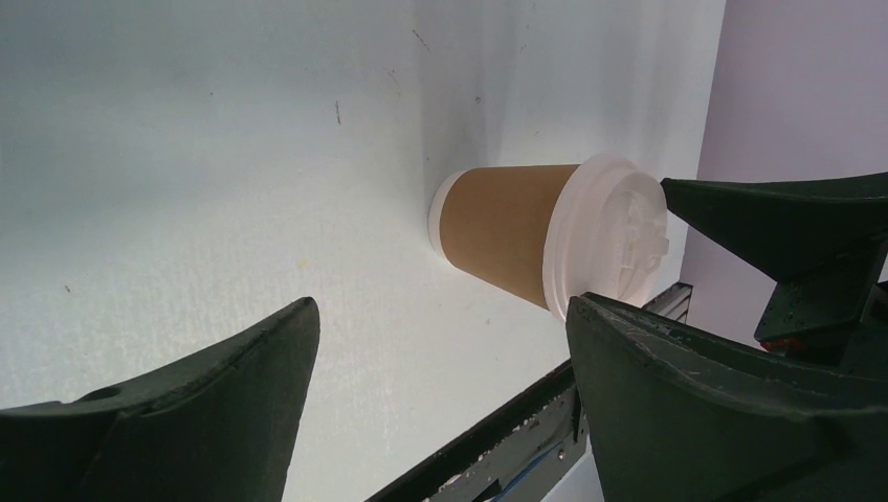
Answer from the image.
In the photo, the white lid at (605, 250) is found to the right of the gripper.
Horizontally, the cup at (550, 229) is offset from the gripper to the right.
Along the tool axis, the cup at (550, 229) sits beyond the tool tip by 5.9 cm.
The along-axis distance from the fingertips to the white lid at (605, 250) works out to 6.0 cm.
